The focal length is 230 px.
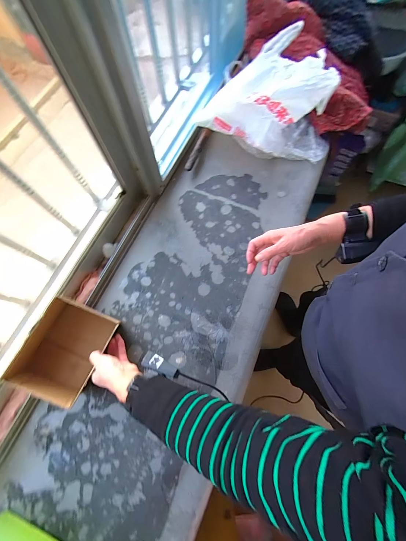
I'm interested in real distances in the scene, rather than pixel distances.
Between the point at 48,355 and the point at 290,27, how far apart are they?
3.437 feet

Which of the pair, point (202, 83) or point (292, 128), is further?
point (202, 83)

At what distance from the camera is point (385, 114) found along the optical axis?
127.9 centimetres

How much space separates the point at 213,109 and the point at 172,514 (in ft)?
3.223

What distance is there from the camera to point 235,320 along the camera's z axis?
58.7 cm

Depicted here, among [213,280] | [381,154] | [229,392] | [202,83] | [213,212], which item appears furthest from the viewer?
[381,154]

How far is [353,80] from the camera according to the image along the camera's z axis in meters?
0.766

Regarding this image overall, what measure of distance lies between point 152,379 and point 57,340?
0.275 metres

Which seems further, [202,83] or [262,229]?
[202,83]

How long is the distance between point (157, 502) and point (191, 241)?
0.585 meters

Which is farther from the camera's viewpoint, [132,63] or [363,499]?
[132,63]

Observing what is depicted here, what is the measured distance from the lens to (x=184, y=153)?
739 millimetres

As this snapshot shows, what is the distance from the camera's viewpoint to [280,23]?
30.53 inches

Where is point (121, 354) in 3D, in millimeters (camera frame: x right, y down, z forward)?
(-177, 183, 509)

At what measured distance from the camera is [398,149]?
136.5cm

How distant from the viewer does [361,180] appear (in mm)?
1626

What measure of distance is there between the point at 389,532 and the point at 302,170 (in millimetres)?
781

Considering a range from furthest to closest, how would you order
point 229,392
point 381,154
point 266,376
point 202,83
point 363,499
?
point 381,154, point 266,376, point 202,83, point 229,392, point 363,499

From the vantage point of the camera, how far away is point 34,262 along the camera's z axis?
0.660 metres

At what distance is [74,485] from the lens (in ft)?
1.600

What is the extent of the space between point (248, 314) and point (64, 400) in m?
0.430

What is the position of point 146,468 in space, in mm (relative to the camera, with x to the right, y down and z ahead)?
(-119, 419, 495)

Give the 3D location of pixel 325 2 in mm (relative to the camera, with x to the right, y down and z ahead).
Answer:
(394, -864, 755)
